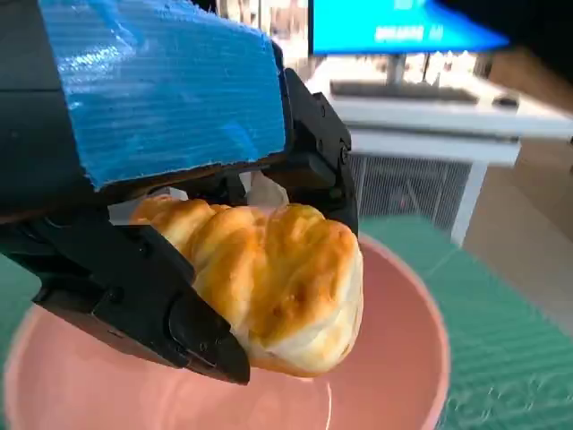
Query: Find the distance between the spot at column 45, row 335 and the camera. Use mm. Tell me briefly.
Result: Depth: 148 mm.
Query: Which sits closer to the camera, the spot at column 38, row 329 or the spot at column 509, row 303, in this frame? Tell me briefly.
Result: The spot at column 38, row 329 is the nearer one.
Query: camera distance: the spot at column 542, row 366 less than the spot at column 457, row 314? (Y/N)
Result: Y
